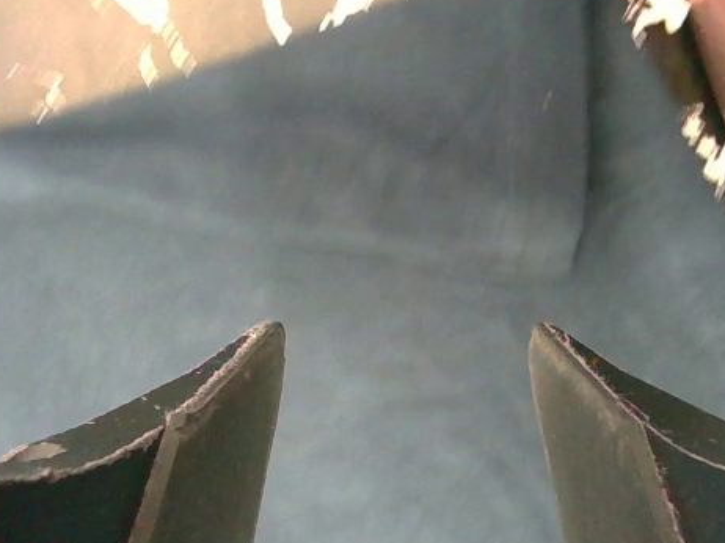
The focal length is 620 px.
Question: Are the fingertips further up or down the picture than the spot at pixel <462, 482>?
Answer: Up.

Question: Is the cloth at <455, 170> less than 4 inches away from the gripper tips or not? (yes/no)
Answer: Yes.

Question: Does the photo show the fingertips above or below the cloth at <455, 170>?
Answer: Below.

